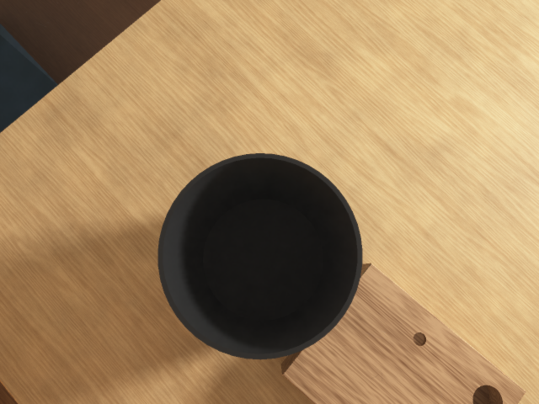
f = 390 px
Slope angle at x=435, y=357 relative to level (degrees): 0
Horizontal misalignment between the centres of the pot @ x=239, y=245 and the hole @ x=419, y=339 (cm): 13
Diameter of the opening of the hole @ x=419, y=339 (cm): 1
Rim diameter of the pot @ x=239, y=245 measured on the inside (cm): 11
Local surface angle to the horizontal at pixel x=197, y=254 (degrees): 83
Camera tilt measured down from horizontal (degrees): 80
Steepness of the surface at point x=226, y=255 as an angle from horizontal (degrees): 0
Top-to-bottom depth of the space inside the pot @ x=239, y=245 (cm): 10
